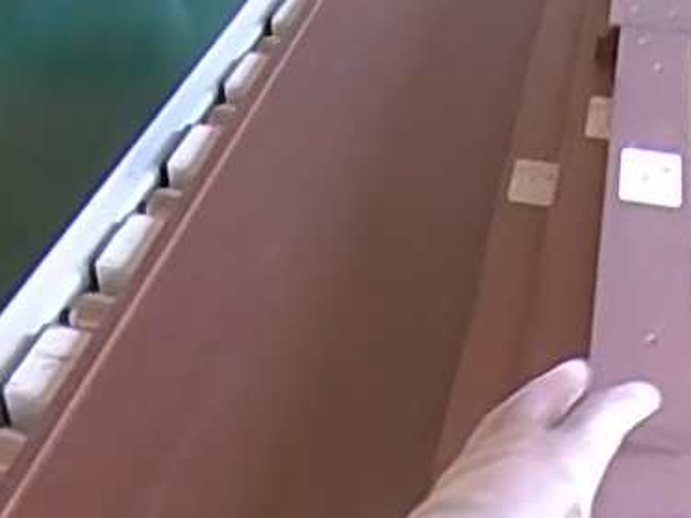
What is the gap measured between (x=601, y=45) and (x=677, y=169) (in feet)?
0.705

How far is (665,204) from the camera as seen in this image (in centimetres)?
77.5

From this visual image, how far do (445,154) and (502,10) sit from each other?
0.832 feet

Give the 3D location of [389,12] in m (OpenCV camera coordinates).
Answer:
(0.054, -0.298, 1.333)

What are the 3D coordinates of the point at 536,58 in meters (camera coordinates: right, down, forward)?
(0.194, -0.204, 1.128)

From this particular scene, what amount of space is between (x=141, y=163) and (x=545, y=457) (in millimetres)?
759

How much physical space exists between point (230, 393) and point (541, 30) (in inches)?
21.60

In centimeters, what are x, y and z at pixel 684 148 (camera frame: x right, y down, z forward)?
(25.0, -8.2, 82.6)

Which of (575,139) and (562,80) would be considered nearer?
(575,139)

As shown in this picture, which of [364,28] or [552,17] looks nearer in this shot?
[552,17]

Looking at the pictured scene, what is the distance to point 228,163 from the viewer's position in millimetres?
1095

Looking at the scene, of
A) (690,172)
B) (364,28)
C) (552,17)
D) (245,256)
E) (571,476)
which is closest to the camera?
(571,476)

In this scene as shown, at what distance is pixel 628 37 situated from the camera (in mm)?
955

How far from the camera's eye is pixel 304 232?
1060 millimetres

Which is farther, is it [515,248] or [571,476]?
[515,248]

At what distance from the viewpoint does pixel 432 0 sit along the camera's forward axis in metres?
1.329

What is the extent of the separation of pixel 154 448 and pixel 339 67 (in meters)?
0.568

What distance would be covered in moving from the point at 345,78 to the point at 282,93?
0.075 meters

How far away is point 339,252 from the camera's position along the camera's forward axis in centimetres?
103.9

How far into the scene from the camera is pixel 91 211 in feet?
3.758

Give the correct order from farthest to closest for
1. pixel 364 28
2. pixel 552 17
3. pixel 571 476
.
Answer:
pixel 364 28 → pixel 552 17 → pixel 571 476

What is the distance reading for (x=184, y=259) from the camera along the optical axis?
39.57 inches

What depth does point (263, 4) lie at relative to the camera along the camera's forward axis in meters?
1.435
